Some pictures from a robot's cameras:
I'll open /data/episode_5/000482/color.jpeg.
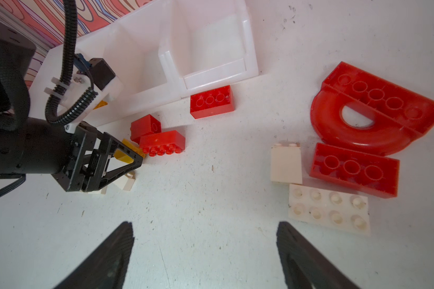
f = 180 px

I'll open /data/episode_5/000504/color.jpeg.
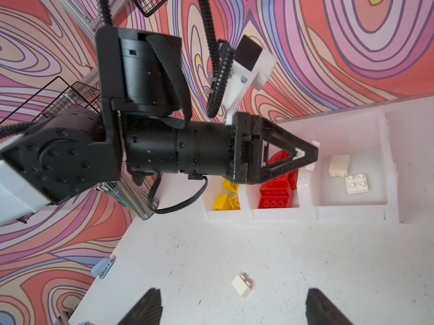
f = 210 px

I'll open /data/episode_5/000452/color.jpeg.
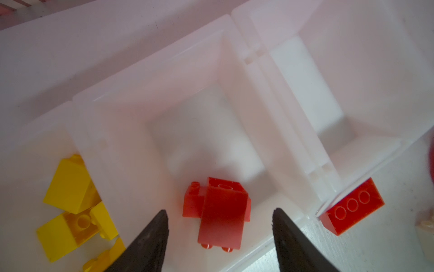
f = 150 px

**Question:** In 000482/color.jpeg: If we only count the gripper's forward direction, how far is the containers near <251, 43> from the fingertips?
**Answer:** 7.5 in

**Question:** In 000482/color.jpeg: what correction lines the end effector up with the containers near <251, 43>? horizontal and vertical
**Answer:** 2.6 in right / 3.2 in up

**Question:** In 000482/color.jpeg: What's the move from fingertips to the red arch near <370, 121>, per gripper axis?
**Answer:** 7.4 in right / 0.3 in up / 4.5 in forward

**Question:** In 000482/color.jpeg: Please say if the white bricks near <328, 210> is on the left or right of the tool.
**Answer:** right

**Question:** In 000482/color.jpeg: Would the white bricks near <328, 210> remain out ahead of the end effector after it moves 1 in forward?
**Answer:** yes

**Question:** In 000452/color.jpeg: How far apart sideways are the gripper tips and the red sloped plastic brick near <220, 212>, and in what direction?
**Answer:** 0.1 in right

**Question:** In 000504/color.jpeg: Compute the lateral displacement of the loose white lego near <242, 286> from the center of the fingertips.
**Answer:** 1.0 in right

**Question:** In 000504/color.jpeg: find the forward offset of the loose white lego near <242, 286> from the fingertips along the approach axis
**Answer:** 7.4 in

